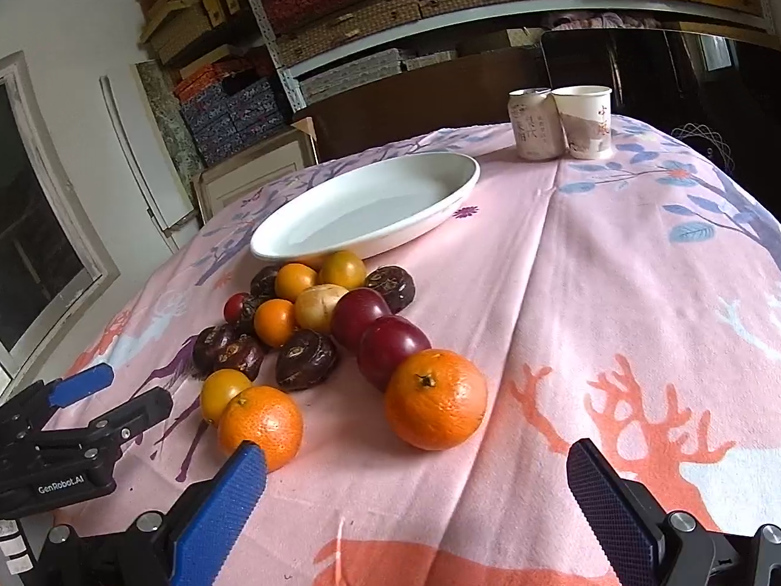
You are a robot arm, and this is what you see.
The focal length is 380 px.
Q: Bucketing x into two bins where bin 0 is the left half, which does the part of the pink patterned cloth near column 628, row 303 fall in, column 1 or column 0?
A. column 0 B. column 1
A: B. column 1
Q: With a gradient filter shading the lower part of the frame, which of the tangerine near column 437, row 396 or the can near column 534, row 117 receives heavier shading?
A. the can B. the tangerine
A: B. the tangerine
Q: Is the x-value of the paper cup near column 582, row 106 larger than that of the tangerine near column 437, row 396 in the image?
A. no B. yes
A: B. yes
